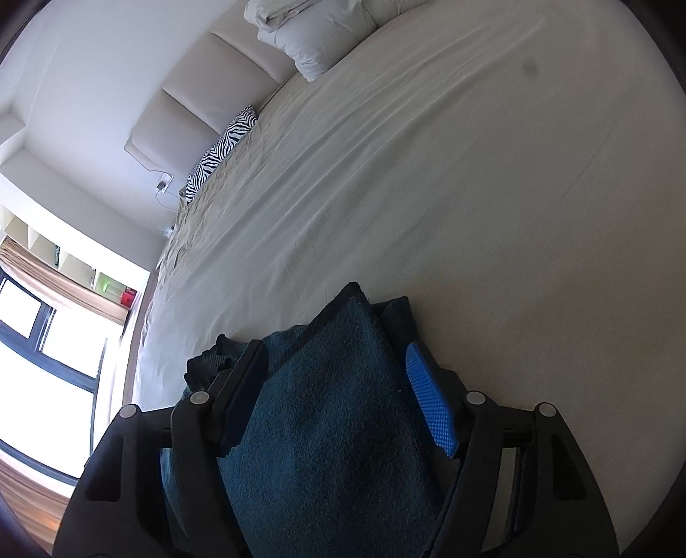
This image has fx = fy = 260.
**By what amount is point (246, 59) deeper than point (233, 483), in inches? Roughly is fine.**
That's about 32 inches.

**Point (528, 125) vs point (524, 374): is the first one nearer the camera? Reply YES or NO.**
NO

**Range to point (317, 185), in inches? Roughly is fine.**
13 inches.

